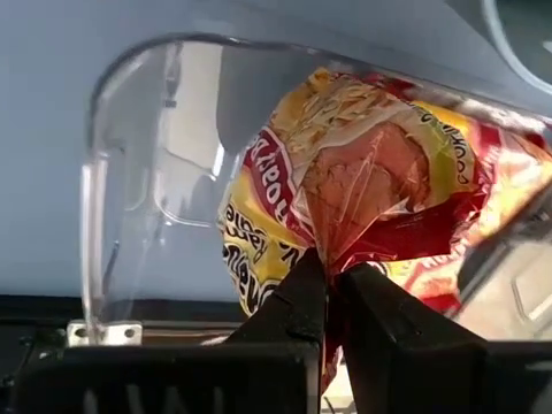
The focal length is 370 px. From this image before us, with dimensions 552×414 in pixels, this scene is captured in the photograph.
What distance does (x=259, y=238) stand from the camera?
124 mm

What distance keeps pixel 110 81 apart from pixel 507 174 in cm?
21.1

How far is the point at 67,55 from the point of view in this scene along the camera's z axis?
0.189 meters

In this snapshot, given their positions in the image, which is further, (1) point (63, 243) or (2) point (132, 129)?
(1) point (63, 243)

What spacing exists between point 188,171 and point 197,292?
0.116 m

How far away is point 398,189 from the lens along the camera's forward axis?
9.8 centimetres

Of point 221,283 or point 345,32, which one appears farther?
point 221,283

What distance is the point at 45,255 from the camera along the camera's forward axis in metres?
0.265

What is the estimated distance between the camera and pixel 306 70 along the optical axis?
206 millimetres

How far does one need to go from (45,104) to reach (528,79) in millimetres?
217

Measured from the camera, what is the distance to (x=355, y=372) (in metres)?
0.081

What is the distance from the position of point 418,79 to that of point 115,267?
241 mm

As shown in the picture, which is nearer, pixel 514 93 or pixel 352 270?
pixel 352 270

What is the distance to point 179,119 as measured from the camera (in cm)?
21.6

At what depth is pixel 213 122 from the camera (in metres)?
0.219

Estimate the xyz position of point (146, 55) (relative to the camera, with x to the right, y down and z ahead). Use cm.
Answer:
(-6.5, -7.6, 19.3)

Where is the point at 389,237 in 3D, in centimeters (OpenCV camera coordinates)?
(3.0, 0.8, 9.8)

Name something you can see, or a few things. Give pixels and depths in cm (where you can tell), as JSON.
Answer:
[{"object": "clear bin", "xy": [143, 137]}, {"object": "red-yellow packet", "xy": [383, 183], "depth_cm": 9.7}]
